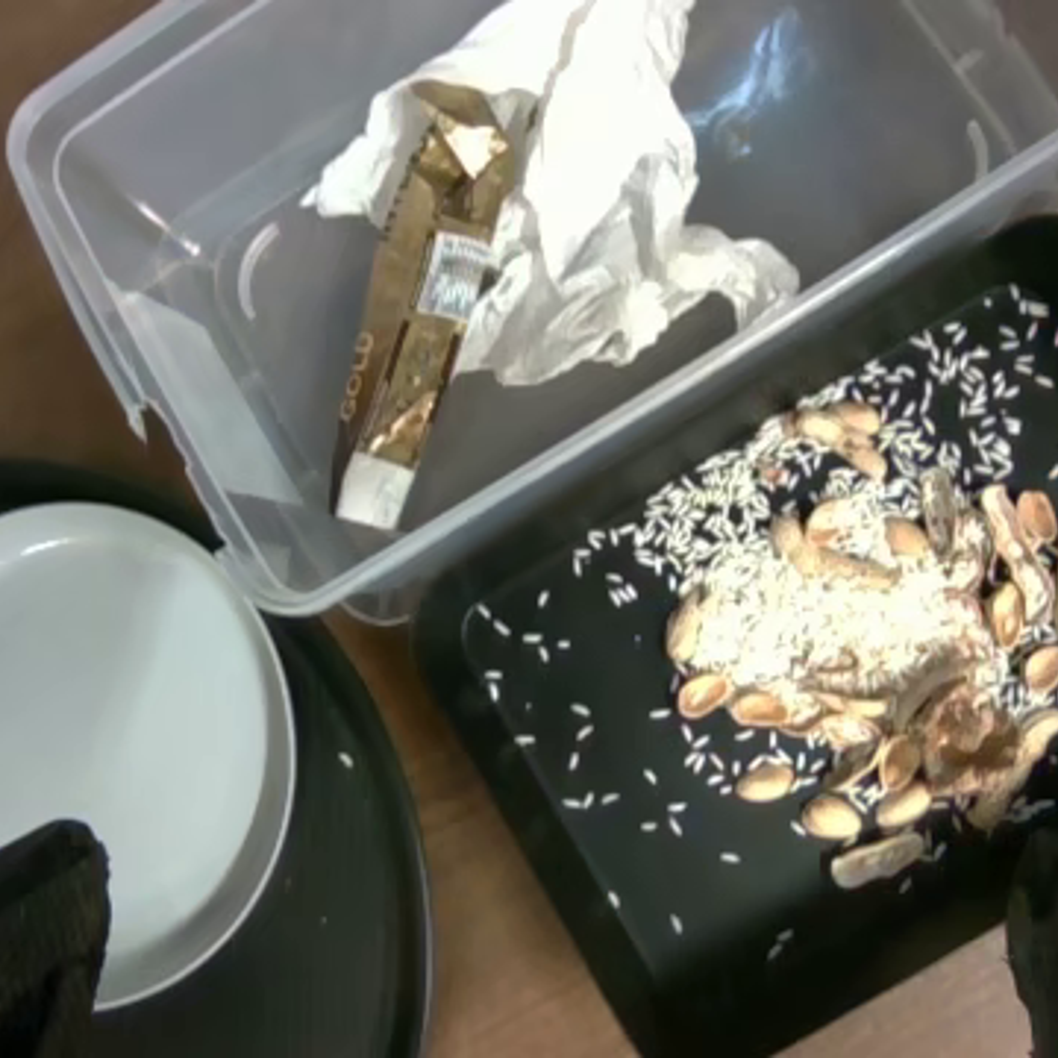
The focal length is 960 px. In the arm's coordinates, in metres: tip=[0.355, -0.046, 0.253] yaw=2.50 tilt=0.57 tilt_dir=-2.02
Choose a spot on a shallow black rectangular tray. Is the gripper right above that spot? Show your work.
Shallow black rectangular tray: pixel (733, 950)
Where the gripper would land: (637, 713)
Error right in the picture: about 0.034 m
Error up in the picture: about -0.083 m
Picture right, in the arm's axes = (cos(yaw), sin(yaw)) = (cos(2.50), sin(2.50)) = (-0.801, 0.598)
Picture up, in the arm's axes = (-sin(yaw), cos(yaw)) = (-0.598, -0.801)
Move = error right * picture right + error up * picture up = 0.034 * (-0.801, 0.598) + (-0.083) * (-0.598, -0.801) = (0.022, 0.087) m
New position = tip + move = (0.355, -0.046) + (0.022, 0.087) = (0.377, 0.041) m
Length of the move = sqrt(0.022^2 + 0.087^2) = 0.090 m
Lined up (within 0.02 m)? 0.090 >= 0.02, so no
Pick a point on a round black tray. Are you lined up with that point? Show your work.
Round black tray: pixel (315, 983)
Where the gripper would land: (637, 713)
Error right in the picture: about -0.118 m
Error up in the picture: about -0.101 m
Picture right, in the arm's axes = (cos(yaw), sin(yaw)) = (cos(2.50), sin(2.50)) = (-0.801, 0.598)
Picture up, in the arm's axes = (-sin(yaw), cos(yaw)) = (-0.598, -0.801)
Move = error right * picture right + error up * picture up = -0.118 * (-0.801, 0.598) + (-0.101) * (-0.598, -0.801) = (0.155, 0.010) m
New position = tip + move = (0.355, -0.046) + (0.155, 0.010) = (0.510, -0.036) m
Length of the move = sqrt(0.155^2 + 0.010^2) = 0.155 m
Lined up (within 0.02 m)? 0.155 >= 0.02, so no
